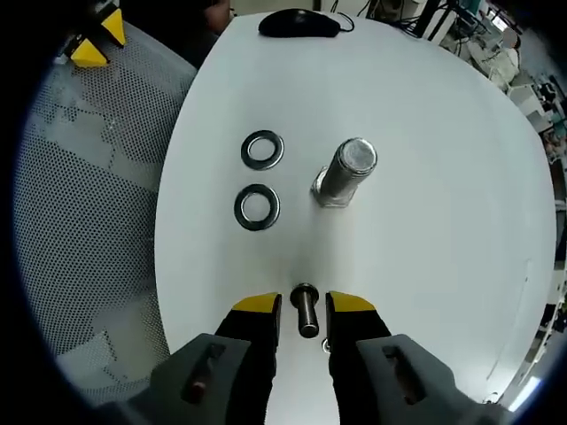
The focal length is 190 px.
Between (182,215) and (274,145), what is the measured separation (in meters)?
0.10

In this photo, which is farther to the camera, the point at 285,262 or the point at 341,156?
the point at 285,262

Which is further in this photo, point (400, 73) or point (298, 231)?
point (400, 73)

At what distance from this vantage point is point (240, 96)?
0.16 metres

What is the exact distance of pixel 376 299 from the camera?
12.9cm

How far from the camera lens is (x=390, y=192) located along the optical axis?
5.52 inches

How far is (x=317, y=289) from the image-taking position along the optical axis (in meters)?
0.13

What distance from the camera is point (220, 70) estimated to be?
164 mm

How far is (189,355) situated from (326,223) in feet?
0.39

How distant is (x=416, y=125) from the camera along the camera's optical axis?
0.15 metres

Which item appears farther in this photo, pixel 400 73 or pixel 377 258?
pixel 400 73

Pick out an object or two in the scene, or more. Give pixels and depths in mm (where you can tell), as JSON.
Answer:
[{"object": "tall threaded stud", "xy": [345, 171], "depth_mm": 78}, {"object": "mouse", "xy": [297, 25]}, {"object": "short metal pin", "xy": [306, 312]}, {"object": "white table", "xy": [425, 176], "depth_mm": 142}]

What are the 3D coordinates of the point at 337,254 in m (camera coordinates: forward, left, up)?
(0.135, -0.031, -0.032)

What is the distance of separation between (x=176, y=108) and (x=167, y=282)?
0.20m

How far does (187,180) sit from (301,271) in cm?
12.4

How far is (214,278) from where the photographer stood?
0.13 m

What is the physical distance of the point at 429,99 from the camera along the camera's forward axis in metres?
0.15

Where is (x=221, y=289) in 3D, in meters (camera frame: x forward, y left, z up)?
(0.133, 0.059, -0.063)
